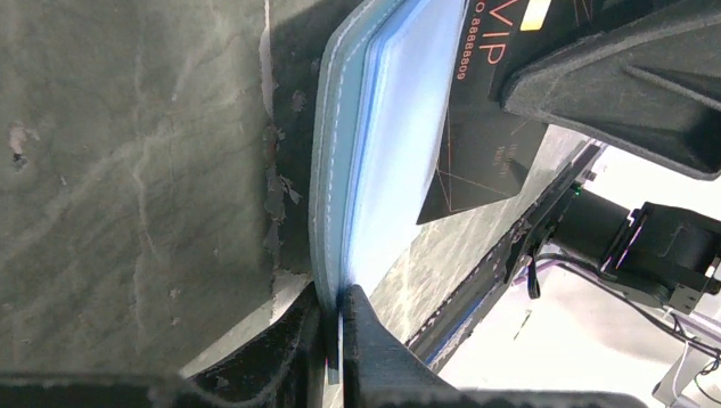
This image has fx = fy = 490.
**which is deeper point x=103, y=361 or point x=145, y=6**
point x=103, y=361

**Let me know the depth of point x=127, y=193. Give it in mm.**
89

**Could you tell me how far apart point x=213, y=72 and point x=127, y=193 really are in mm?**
27

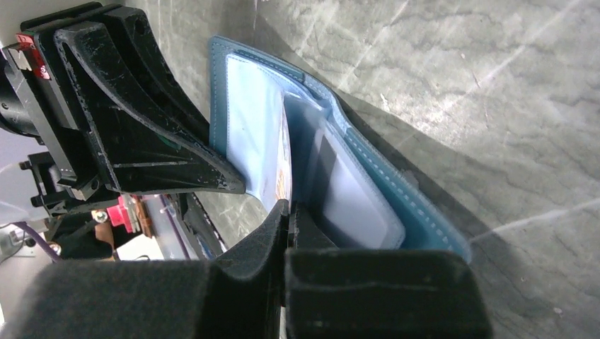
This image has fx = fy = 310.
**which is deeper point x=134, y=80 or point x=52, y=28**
point x=134, y=80

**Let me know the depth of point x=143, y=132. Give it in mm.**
182

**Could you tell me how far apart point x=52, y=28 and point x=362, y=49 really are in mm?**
139

